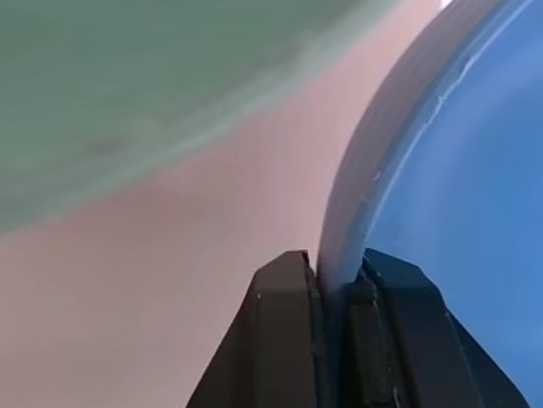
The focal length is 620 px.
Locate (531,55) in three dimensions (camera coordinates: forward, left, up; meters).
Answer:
(0.115, -0.048, 0.028)

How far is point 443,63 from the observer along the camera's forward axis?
69 mm

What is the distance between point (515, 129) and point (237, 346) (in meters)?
0.079

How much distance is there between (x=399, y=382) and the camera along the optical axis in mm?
67

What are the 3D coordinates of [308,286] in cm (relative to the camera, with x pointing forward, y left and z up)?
(7.6, -0.5, -1.0)

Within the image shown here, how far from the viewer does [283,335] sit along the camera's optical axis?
69 mm

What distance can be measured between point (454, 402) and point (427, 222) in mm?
63

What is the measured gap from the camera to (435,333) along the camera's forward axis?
2.78 inches

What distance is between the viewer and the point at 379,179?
75mm

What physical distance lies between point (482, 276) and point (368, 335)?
0.068 meters

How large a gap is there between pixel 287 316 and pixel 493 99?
70 millimetres

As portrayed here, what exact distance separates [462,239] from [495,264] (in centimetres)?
1.1

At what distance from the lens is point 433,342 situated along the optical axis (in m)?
0.069

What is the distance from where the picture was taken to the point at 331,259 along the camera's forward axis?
0.266 ft

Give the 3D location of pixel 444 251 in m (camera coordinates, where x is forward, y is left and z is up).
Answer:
(0.126, -0.035, -0.010)

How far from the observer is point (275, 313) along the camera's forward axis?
0.072 meters

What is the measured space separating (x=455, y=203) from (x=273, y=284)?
61mm

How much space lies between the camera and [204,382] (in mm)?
69
